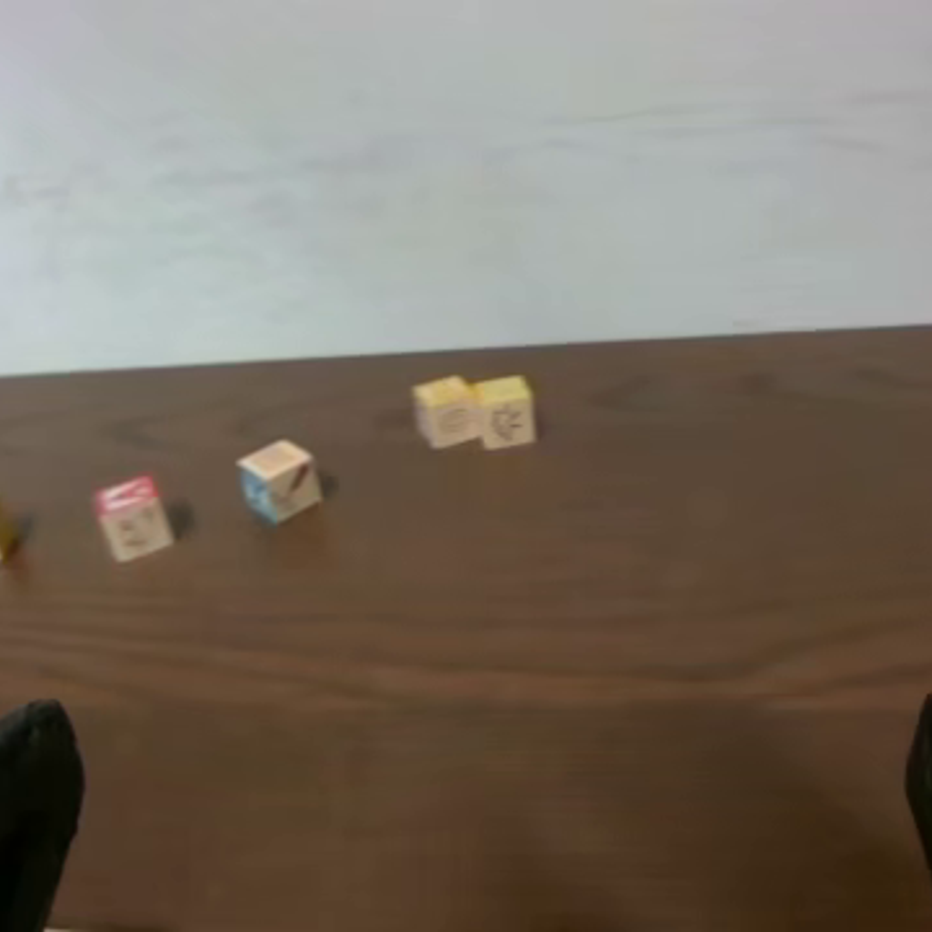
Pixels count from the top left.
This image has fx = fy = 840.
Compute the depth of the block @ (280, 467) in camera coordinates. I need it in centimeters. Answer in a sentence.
Relative to the camera, the block @ (280, 467) sits at a depth of 43.8 cm.

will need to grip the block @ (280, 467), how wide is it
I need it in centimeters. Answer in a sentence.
The breadth of the block @ (280, 467) is about 4.1 cm.

